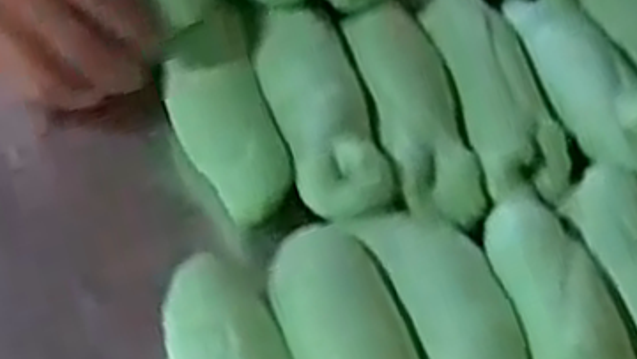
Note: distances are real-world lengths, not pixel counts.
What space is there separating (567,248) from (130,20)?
0.226 metres

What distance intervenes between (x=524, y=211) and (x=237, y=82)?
153 millimetres

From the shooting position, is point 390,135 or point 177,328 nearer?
point 177,328

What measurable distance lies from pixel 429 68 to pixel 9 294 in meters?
0.222

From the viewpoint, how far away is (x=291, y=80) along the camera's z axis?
0.619 meters

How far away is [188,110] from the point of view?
0.628 meters

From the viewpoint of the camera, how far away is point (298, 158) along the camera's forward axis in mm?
586

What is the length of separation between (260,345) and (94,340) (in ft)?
0.259

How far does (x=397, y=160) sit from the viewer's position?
590 millimetres

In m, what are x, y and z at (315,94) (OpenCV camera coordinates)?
(-0.001, -0.039, 0.608)

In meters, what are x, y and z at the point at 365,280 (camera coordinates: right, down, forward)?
(0.020, 0.042, 0.548)

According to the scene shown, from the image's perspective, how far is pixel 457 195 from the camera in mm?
583

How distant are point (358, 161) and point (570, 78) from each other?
0.381 ft

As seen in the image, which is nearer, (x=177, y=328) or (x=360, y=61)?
(x=177, y=328)

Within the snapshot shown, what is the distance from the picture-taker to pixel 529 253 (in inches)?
21.72

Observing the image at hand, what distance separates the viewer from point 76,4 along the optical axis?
60.5 centimetres

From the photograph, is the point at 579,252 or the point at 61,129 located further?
the point at 61,129

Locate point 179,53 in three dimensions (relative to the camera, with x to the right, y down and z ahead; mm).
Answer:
(-67, -61, 642)

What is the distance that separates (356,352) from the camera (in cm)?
52.6

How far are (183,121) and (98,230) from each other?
6.9 cm

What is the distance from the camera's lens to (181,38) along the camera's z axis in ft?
2.070
